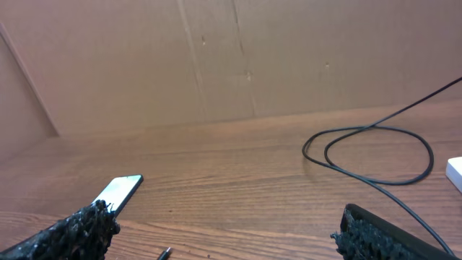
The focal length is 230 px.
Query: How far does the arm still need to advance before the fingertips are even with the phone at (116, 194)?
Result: 28.9 centimetres
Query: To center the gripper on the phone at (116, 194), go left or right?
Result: Left
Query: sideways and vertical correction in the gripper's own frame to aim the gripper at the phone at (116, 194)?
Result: Left: 22.3 centimetres / down: 23.6 centimetres
